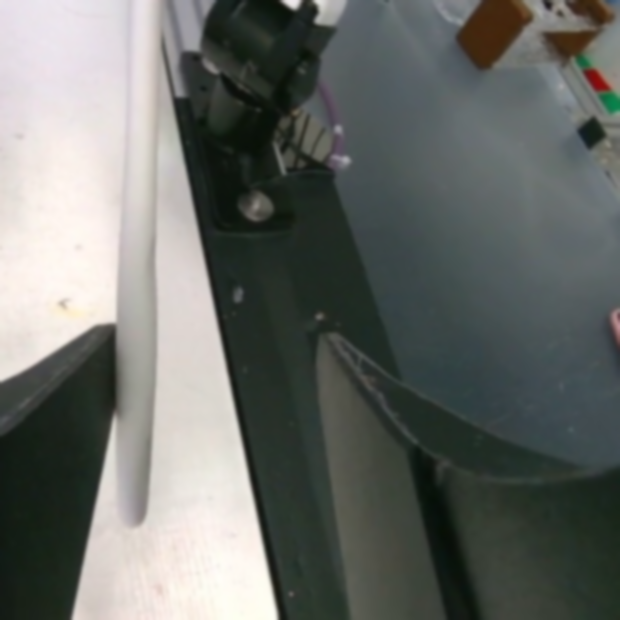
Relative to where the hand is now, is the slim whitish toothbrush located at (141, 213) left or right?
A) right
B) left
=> B) left
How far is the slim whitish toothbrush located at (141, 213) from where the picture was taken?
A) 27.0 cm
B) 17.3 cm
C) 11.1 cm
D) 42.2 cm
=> C) 11.1 cm
